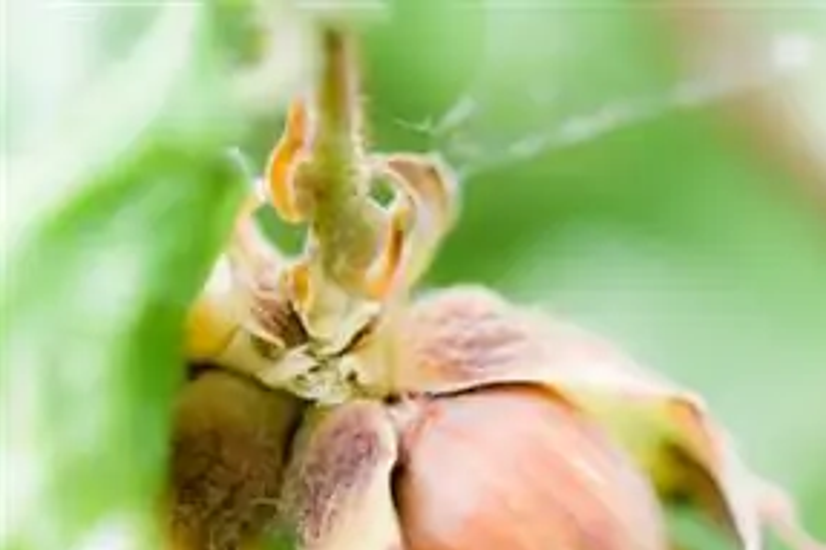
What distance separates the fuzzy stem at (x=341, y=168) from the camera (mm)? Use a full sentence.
The fuzzy stem at (x=341, y=168) lies at roughly 185 millimeters from the camera.
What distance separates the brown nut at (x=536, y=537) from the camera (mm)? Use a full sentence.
The brown nut at (x=536, y=537) lies at roughly 184 millimeters from the camera.
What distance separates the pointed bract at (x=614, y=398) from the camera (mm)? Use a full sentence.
The pointed bract at (x=614, y=398) lies at roughly 186 millimeters from the camera.
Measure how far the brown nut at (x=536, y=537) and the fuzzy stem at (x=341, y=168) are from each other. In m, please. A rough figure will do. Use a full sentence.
The actual distance between the brown nut at (x=536, y=537) and the fuzzy stem at (x=341, y=168) is close to 0.02 meters.
